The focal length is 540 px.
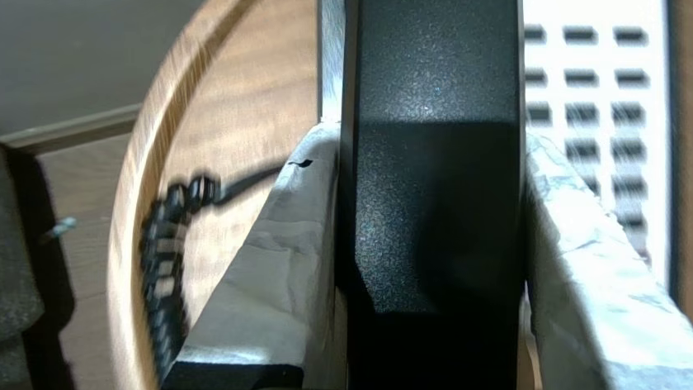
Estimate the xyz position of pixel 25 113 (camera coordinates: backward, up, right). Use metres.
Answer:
(-0.700, 0.105, -0.411)

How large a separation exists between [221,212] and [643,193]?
0.187 meters

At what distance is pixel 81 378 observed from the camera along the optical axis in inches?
32.32

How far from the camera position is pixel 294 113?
0.255 meters

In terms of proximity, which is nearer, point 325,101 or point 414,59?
point 414,59

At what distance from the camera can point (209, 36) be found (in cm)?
25.7

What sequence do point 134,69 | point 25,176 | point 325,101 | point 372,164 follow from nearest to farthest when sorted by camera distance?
1. point 372,164
2. point 325,101
3. point 134,69
4. point 25,176

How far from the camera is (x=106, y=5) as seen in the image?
0.485 metres

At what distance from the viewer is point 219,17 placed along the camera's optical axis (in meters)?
0.258

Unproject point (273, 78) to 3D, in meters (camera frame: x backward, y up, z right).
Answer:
(-0.257, 0.056, -0.035)

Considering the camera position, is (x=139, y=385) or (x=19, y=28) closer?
(x=139, y=385)

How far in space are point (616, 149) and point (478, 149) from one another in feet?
0.526

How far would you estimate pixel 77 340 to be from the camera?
822 mm

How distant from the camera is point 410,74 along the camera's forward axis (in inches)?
3.80

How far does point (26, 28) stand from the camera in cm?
48.6

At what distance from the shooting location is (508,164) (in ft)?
0.293

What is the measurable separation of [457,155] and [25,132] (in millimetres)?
821

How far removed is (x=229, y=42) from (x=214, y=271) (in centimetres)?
10.9

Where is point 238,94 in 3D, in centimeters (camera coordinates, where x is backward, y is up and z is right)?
(-25.7, 4.8, -5.2)

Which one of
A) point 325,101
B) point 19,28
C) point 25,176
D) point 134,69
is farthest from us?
point 25,176

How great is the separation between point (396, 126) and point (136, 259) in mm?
183

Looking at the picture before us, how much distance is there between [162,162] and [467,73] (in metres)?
0.187

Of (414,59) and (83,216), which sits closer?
(414,59)
